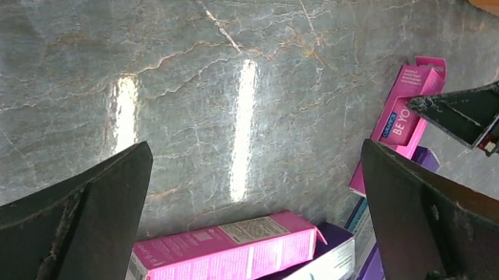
<question>Does the pink box located at (179, 268) lie left or right of the jaws?</question>
<answer>left</answer>
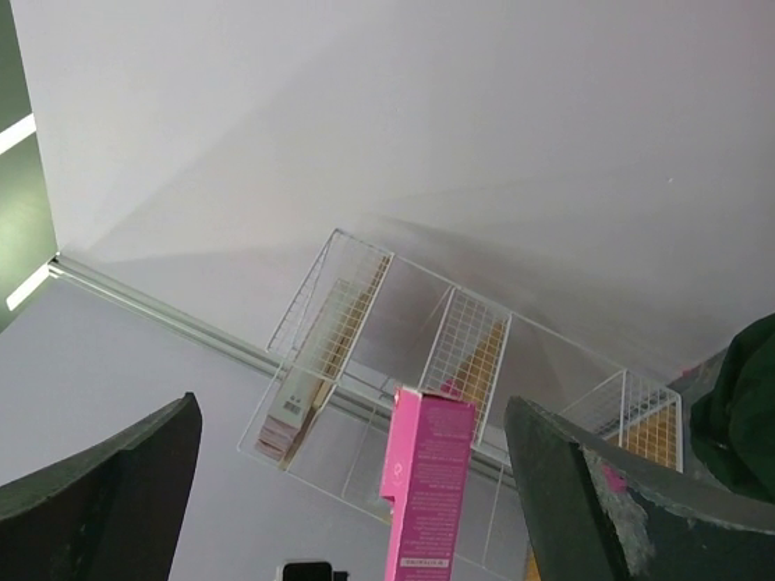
<question>Does the pink box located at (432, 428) lie left or right of the jaws?</question>
<answer>right</answer>
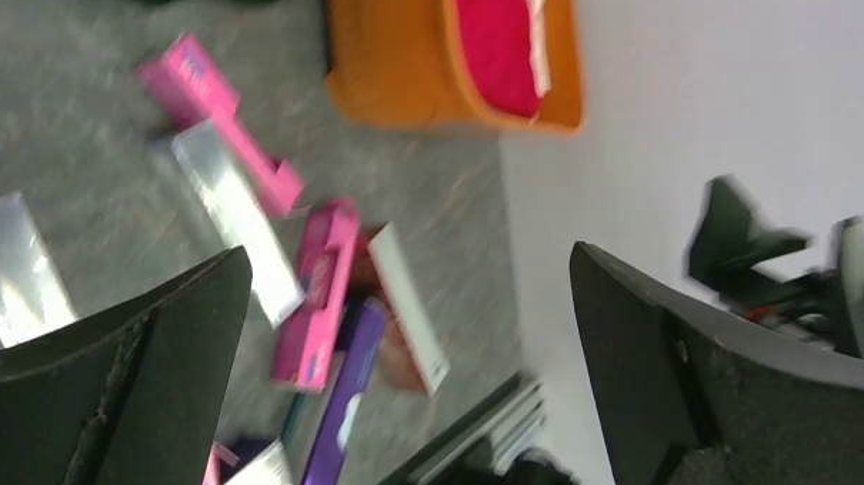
<question>Does the hot pink carton located at (183, 79) lie left or right of the jaws?</question>
<answer>left</answer>
